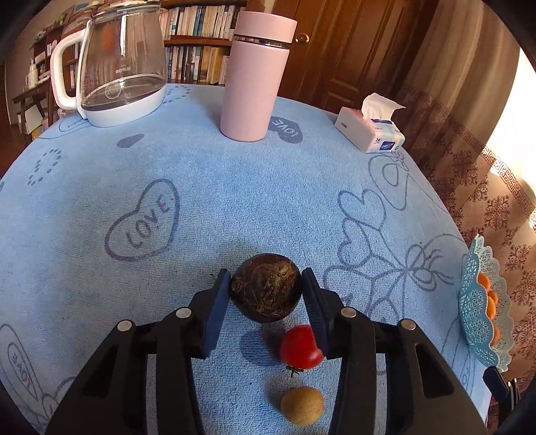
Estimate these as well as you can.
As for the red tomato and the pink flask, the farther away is the pink flask.
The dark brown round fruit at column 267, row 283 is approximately 0.04 meters in width.
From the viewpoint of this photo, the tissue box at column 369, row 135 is 0.29 meters away.
